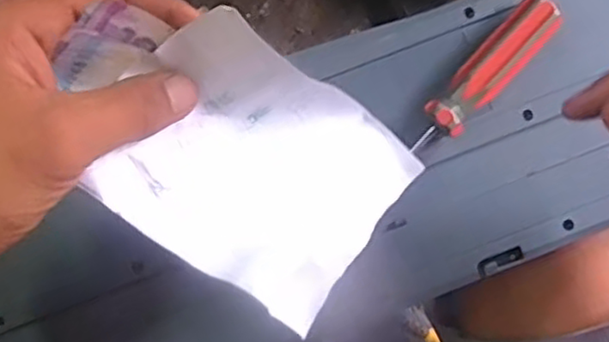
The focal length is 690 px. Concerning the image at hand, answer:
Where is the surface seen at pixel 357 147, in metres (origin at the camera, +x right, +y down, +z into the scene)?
(0.024, -0.011, 0.307)

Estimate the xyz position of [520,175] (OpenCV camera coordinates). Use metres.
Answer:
(0.118, 0.002, 0.375)

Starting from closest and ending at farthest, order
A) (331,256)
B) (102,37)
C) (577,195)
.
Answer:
(102,37) < (331,256) < (577,195)

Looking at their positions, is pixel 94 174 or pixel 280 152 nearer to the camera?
pixel 94 174

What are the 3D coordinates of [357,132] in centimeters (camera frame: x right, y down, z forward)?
(2.4, -1.7, 30.7)

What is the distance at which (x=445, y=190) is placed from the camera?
1.261ft

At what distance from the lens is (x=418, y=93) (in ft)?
1.21

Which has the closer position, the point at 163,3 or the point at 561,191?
the point at 163,3

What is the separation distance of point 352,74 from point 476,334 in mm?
219

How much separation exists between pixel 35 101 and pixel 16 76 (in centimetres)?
1.0

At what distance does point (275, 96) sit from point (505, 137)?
153 millimetres

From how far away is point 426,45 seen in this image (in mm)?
372

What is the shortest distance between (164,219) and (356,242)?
0.09 metres

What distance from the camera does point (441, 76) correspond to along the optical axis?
1.211 feet

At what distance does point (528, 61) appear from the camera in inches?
14.28

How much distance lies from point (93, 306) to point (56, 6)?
0.20 metres

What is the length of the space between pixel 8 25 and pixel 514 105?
25.7 cm

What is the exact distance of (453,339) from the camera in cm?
50.9

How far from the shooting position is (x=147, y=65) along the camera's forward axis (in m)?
0.26

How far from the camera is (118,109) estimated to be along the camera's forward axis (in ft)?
0.78

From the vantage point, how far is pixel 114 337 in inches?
15.12

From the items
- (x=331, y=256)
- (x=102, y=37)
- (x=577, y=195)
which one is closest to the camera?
(x=102, y=37)
